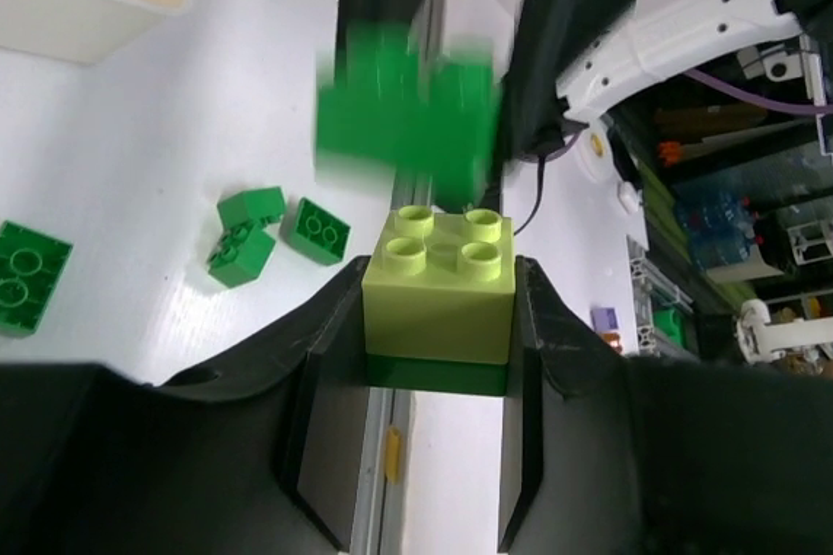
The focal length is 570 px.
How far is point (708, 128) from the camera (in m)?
4.122
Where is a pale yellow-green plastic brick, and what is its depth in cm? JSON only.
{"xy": [439, 281], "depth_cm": 11.9}
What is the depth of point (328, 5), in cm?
54.0
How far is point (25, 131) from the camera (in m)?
0.307
